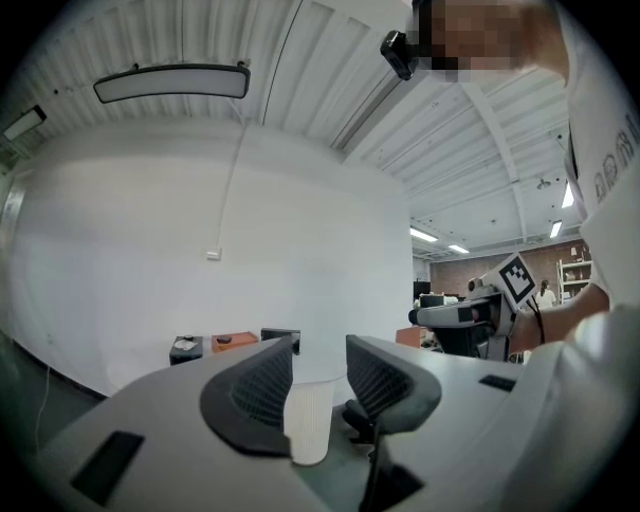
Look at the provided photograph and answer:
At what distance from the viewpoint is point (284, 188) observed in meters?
1.220

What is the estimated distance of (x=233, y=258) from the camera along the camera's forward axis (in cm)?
99.4

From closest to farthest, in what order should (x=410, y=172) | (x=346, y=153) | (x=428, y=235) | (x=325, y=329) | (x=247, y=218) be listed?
(x=247, y=218) → (x=325, y=329) → (x=346, y=153) → (x=410, y=172) → (x=428, y=235)

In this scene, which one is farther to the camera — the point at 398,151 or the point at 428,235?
the point at 428,235

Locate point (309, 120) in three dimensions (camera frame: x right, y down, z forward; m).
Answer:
(-0.089, -1.253, 1.216)

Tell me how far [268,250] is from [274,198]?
0.415m

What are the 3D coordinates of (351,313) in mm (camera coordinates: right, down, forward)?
(271, 489, 1294)

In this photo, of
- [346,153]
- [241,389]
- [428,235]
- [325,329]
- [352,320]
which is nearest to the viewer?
[241,389]

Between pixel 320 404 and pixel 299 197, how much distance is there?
1.383 m

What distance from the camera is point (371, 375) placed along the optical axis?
0.077 metres

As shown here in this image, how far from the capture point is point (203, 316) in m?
0.856

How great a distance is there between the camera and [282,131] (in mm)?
1305

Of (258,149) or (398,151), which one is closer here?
(258,149)

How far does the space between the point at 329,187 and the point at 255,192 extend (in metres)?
0.658

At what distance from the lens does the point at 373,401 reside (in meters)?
0.071

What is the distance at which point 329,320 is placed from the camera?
47.45 inches

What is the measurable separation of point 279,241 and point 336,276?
53.4 cm

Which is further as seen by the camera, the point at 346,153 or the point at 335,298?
the point at 346,153

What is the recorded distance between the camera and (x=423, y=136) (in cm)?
122.6

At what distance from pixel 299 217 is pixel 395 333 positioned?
4.835ft

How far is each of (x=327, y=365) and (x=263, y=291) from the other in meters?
0.786

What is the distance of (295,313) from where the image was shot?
3.638 feet

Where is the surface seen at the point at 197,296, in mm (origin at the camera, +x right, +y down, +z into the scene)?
(-795, 261, 860)
